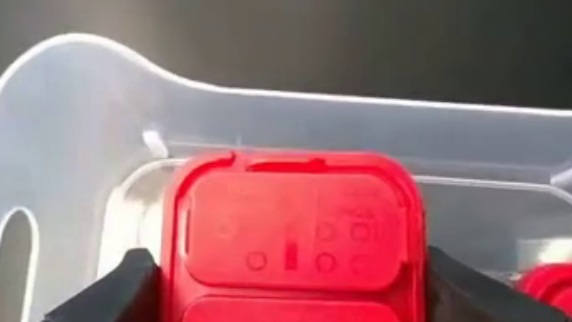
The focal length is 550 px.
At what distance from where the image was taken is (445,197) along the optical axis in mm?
232

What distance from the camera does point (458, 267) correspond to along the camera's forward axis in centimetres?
9.7

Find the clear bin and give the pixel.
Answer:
[52, 128]

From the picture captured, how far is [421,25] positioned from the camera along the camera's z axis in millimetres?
259

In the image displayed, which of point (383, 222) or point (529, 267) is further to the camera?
point (529, 267)

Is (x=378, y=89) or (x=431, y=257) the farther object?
(x=378, y=89)

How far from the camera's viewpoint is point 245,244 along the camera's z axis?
0.100m

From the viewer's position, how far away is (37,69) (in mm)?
129

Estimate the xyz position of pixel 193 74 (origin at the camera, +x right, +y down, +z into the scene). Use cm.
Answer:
(-4.1, -3.8, 23.8)

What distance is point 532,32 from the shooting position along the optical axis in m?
0.264

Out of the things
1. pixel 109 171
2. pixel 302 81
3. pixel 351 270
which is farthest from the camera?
pixel 302 81

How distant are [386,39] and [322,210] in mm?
169

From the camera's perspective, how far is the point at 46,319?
7.1cm

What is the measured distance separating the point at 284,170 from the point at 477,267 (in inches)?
5.85

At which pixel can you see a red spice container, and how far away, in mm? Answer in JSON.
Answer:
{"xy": [294, 319], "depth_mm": 97}

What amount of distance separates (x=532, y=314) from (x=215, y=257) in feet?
0.169

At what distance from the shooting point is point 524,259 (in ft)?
0.740

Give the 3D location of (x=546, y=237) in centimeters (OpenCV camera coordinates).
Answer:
(10.4, 3.1, 22.9)

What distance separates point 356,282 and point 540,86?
0.195 metres
